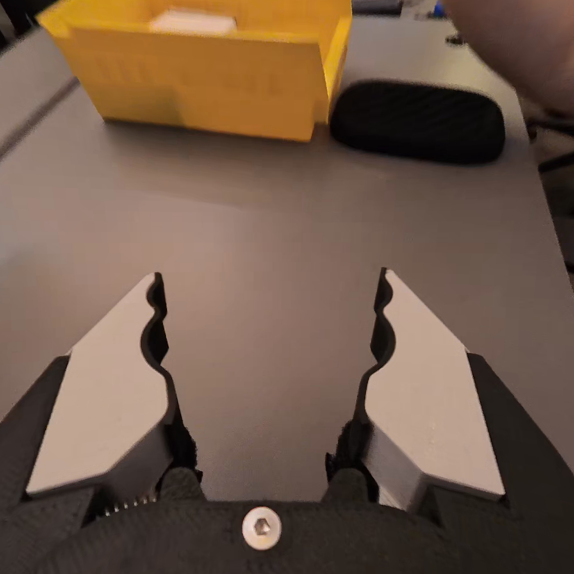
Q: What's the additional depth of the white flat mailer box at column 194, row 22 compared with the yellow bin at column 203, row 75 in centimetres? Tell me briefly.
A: Estimated 9.4 cm.
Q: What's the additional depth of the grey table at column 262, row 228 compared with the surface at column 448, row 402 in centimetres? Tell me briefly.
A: Estimated 23.6 cm.
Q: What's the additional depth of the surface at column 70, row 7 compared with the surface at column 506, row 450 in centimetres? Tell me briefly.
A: Estimated 29.0 cm.
